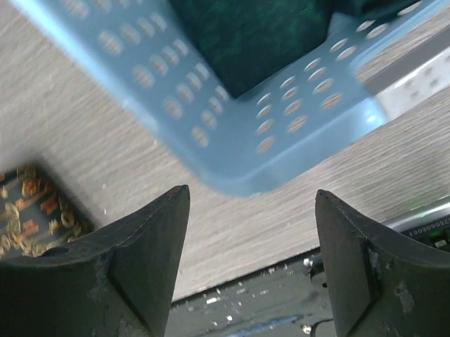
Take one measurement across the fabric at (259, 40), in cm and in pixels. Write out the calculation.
Real size ≈ 7.2 cm
Opposite edges: (190, 40), (324, 40)
Size in pixels = 324 - 190 = 134 px
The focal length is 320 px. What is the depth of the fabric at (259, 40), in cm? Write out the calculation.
Depth = focal length × real size / size in pixels = 320 × 7.2 / 134 = 17.2 cm
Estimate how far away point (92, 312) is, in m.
0.065
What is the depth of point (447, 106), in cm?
18.7
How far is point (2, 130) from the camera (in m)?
0.208
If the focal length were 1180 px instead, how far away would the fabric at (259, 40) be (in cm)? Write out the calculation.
Depth = focal length × real size / size in pixels = 1180 × 7.2 / 134 = 63.4 cm
